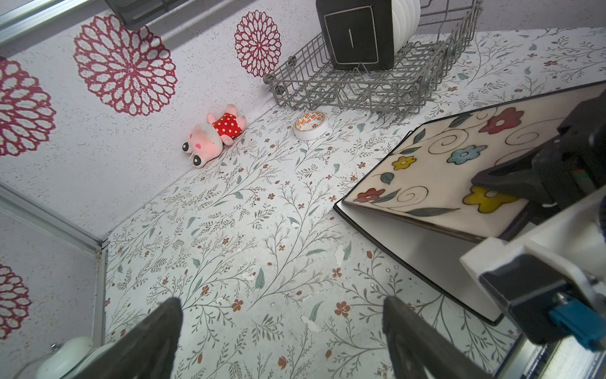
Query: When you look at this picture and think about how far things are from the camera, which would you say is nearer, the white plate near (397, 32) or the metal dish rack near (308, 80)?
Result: The white plate
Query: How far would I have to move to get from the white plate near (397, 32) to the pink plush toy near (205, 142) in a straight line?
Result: 582 millimetres
